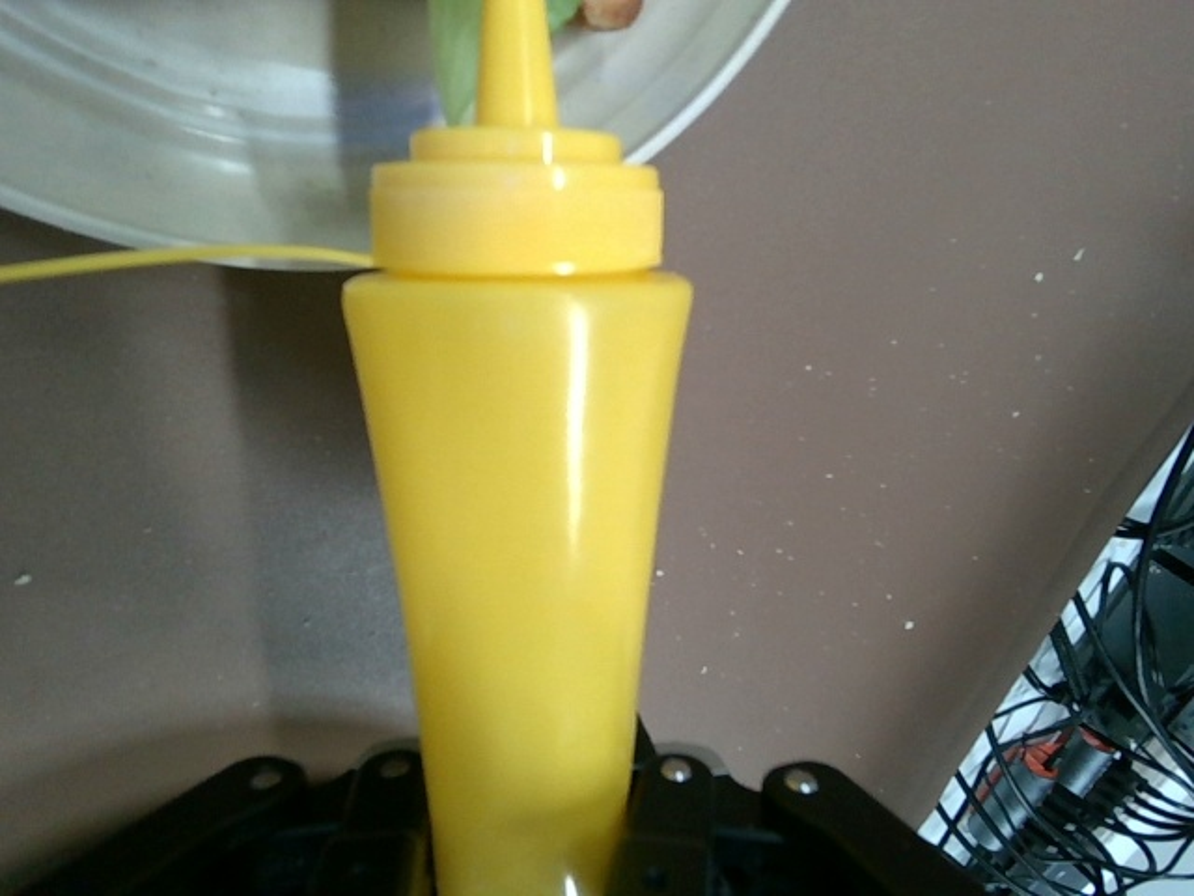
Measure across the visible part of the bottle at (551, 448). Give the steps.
Real span ~ 3.4 cm
Opposite edges: (372, 448), (666, 448)
Apparent span = 666 - 372 = 294 px
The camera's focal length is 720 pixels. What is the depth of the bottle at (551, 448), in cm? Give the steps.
Depth = focal length * real span / apparent span = 720 * 3.4 / 294 = 8.3 cm
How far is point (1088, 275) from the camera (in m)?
0.284
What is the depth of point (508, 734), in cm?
8.6
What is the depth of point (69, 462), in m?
0.157
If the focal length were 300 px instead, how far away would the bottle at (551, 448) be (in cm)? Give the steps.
Depth = focal length * real span / apparent span = 300 * 3.4 / 294 = 3.5 cm
